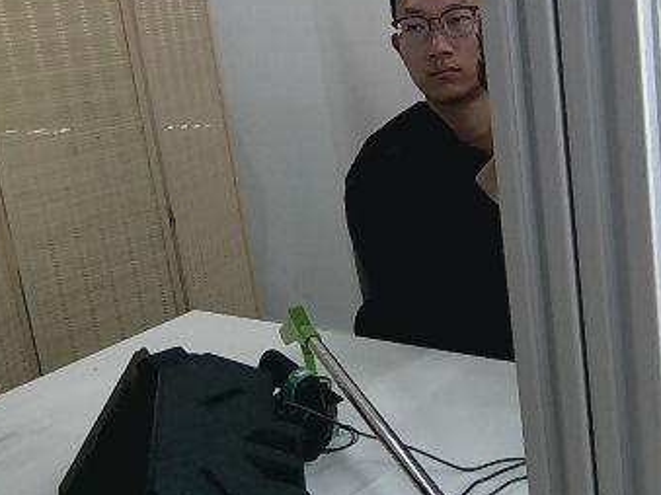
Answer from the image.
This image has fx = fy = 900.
1. Does the surface at x=205, y=160 lie farther from the camera than the surface at x=453, y=418?
Yes.
2. Determine whether the surface at x=453, y=382 is positioned farther from the camera than the surface at x=92, y=291.
No.
3. So how far away from us is the surface at x=182, y=123 in this picture? Measure in feet.
About 7.9ft.
4. Between the surface at x=114, y=121 and the surface at x=529, y=67, what's closest to the camera?
The surface at x=529, y=67.
5. Please estimate how far the surface at x=453, y=382 lies from the surface at x=529, y=67. Measure in feet.
About 3.1ft.
6. need distance the surface at x=182, y=123 to the surface at x=205, y=160
Measure in feet.
About 0.5ft.
7. Please give distance of the surface at x=92, y=291 from the surface at x=453, y=418. Measure in feet.
About 4.3ft.
